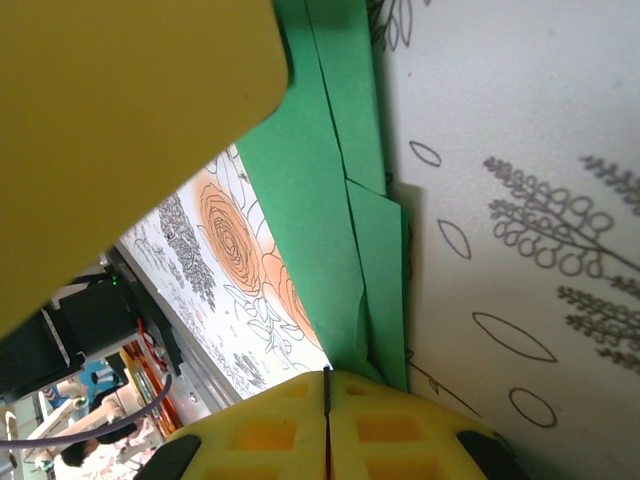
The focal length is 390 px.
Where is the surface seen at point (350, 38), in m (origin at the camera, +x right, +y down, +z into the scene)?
(0.004, -0.026, 0.051)

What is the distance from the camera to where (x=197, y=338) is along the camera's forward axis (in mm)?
242

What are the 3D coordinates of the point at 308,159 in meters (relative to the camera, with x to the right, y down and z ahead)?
(-0.003, -0.014, 0.068)

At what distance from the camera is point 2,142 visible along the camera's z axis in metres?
0.025

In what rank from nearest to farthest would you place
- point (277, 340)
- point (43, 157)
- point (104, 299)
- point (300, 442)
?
point (43, 157) < point (300, 442) < point (277, 340) < point (104, 299)

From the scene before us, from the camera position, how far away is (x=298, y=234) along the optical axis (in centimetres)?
8.0

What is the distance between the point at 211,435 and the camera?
2.45 inches

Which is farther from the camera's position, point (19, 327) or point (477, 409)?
point (19, 327)

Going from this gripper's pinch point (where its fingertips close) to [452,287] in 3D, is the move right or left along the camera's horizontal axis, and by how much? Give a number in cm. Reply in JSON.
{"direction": "right", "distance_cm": 1.8}

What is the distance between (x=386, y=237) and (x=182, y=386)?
1.357 feet

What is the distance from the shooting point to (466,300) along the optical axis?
0.056m

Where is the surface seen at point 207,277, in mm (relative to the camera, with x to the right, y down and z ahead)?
(-49, 16, 166)

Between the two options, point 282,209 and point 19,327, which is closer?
point 282,209

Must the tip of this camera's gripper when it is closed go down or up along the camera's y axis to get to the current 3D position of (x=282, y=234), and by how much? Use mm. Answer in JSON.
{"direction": "up", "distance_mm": 37}

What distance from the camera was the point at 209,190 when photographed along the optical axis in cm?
12.2

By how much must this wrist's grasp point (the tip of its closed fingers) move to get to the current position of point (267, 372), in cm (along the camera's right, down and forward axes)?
(-2.3, 1.6, 5.8)

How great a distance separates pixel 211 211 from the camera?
0.419ft

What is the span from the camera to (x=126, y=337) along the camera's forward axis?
1.276 feet

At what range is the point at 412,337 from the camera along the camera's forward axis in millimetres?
69

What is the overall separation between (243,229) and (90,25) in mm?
86

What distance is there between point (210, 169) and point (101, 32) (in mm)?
88

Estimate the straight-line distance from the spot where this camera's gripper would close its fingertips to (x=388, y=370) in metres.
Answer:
0.022

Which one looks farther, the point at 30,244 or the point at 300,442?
the point at 300,442

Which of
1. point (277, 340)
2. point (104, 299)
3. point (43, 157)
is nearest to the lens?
point (43, 157)

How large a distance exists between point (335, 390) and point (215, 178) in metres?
0.069

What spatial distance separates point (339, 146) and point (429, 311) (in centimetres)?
3.0
